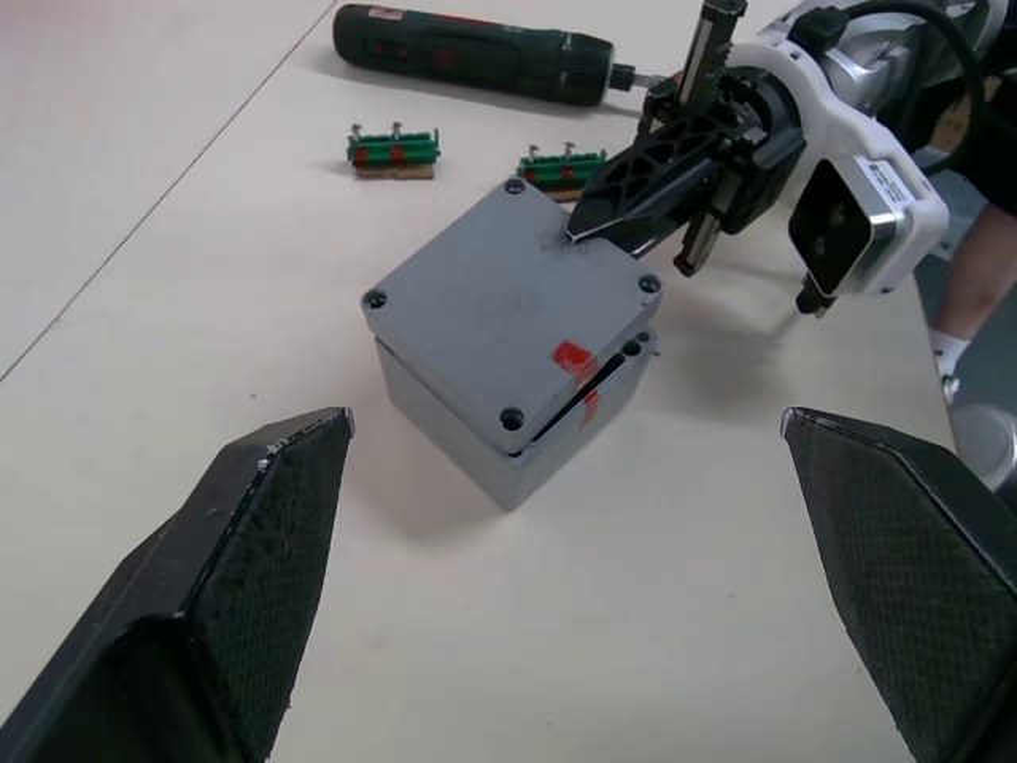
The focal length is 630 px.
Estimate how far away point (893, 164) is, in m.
0.214
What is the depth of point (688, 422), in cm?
26.3
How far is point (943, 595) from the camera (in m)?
0.064
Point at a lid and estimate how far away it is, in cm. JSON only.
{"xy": [510, 302], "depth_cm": 20.4}
